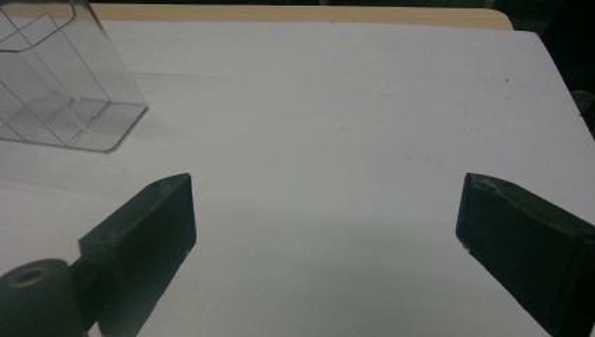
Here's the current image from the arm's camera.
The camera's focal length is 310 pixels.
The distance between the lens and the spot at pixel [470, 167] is 197 mm.
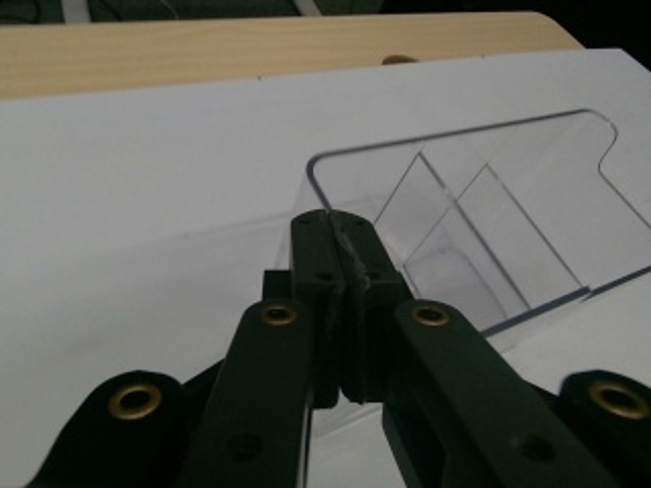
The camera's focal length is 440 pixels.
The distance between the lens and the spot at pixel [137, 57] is 293 mm.
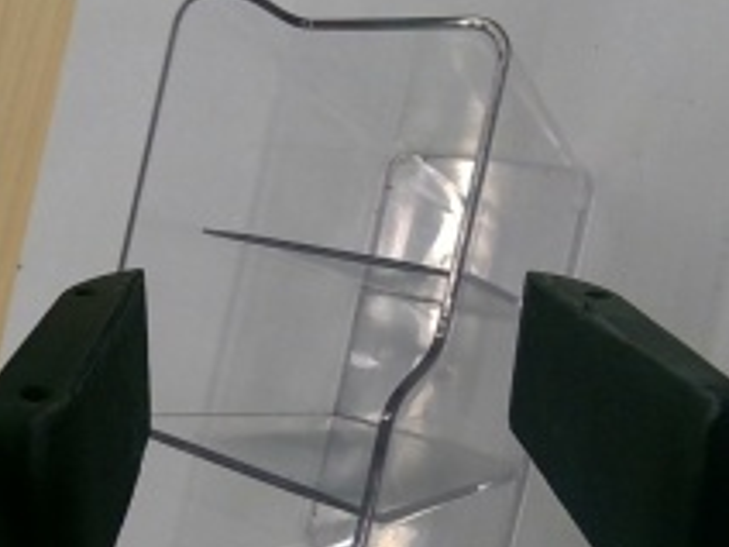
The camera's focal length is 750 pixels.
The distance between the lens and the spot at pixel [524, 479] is 202 mm.
